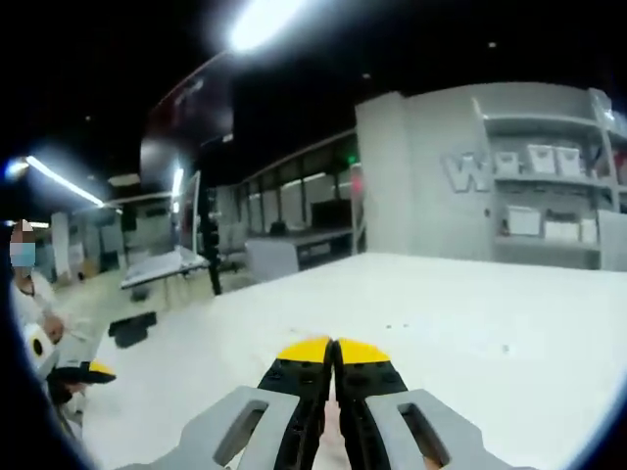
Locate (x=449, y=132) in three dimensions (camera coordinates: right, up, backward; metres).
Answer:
(1.534, 1.401, -2.005)

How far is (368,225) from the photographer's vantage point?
2741mm

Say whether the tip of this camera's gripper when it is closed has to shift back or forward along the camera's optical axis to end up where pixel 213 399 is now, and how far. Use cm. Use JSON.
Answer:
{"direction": "forward", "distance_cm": 6.4}

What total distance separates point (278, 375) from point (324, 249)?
7.751 feet

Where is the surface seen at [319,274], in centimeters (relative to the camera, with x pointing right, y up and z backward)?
(-2.8, -11.7, -77.8)

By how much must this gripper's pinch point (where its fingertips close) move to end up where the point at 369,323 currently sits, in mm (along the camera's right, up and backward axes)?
(76, -110, -272)

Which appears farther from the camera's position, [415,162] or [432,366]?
[415,162]

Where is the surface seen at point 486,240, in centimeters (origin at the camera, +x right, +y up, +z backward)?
(190.7, 4.0, -195.4)

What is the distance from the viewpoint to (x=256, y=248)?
2565mm

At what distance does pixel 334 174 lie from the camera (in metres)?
3.488

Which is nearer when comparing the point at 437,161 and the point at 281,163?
the point at 437,161

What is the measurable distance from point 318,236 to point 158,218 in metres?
3.426

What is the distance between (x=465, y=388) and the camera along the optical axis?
17.6 centimetres

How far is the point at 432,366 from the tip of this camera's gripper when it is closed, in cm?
22.3

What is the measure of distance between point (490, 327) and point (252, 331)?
487mm

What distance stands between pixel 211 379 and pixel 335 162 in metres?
3.621

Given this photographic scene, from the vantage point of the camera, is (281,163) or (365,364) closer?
(365,364)

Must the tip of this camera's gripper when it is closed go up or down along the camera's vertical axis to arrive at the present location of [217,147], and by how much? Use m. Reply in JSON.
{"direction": "up", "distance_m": 0.303}

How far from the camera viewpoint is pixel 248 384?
0.763 ft

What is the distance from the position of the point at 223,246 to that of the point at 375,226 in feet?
7.515

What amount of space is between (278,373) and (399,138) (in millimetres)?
2747

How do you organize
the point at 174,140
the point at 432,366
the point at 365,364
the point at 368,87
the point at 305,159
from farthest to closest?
the point at 305,159 > the point at 368,87 > the point at 174,140 > the point at 432,366 > the point at 365,364

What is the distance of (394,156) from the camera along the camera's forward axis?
7.699ft

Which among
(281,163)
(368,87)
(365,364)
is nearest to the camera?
(365,364)

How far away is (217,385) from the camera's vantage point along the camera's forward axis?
0.722ft

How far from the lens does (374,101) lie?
2337 mm

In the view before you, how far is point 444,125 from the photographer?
6.629 ft
